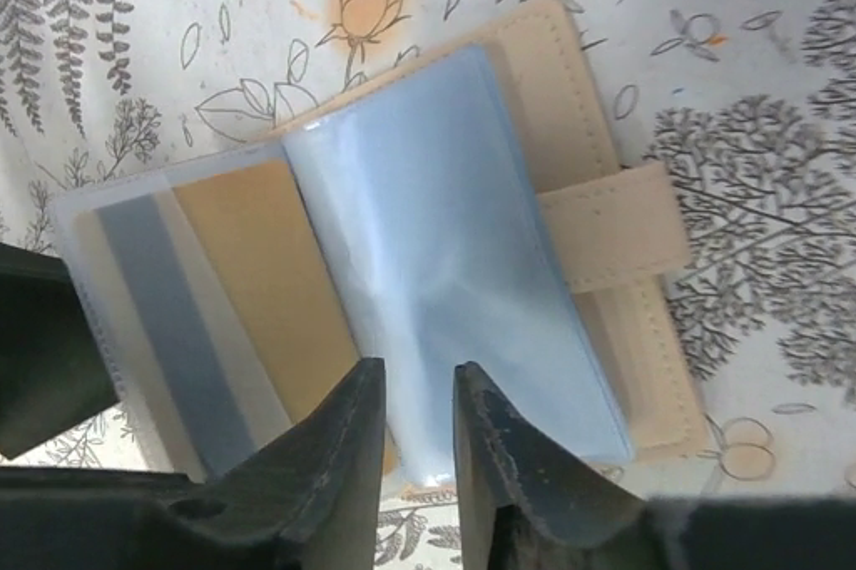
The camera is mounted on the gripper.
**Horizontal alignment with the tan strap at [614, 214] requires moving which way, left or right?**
Right, that's it.

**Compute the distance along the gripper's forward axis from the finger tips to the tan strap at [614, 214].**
Still 3.1 cm.

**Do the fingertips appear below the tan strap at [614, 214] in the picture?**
Yes.

